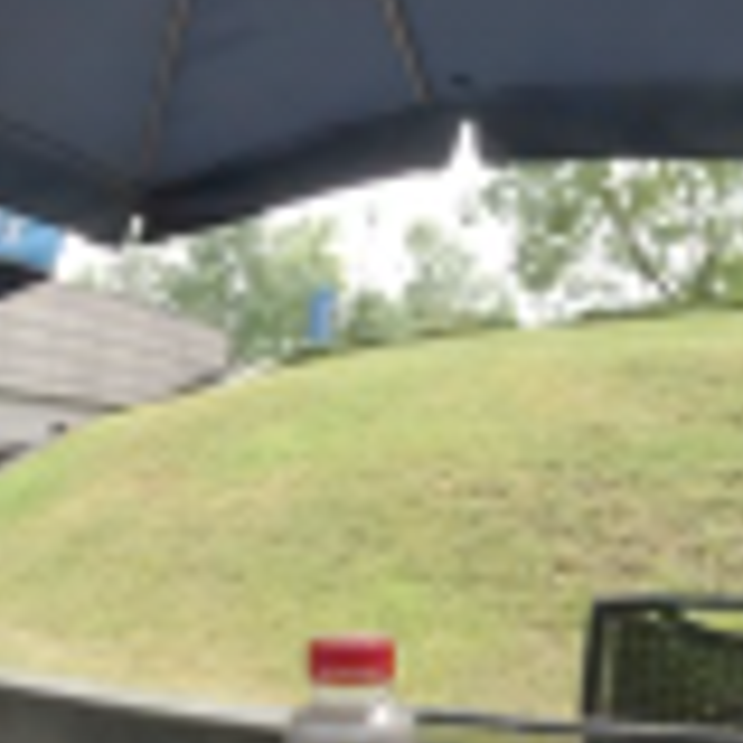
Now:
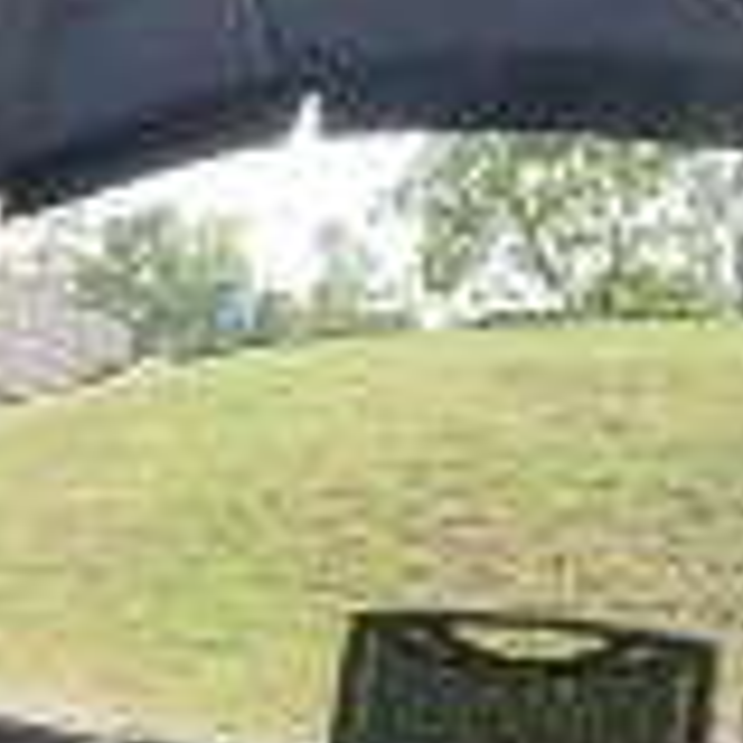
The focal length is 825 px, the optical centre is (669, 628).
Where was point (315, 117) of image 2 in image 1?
[472, 144]
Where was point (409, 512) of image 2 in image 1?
[550, 507]
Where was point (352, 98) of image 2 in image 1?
[506, 125]
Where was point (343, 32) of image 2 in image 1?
[491, 63]
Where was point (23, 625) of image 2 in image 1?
[166, 625]
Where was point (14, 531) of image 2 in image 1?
[147, 535]
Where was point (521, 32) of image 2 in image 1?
[666, 65]
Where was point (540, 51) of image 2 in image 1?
[684, 82]
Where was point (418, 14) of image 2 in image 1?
[566, 47]
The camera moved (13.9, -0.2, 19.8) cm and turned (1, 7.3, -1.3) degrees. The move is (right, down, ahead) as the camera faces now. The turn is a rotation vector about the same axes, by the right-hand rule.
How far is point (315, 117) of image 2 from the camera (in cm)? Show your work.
In image 1: (472, 144)
Lens distortion: too large to triangulate
Estimated depth ≈ 153.6 cm
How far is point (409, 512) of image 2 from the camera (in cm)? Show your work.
In image 1: (550, 507)
Lens distortion: too large to triangulate
Estimated depth ≈ 366.4 cm
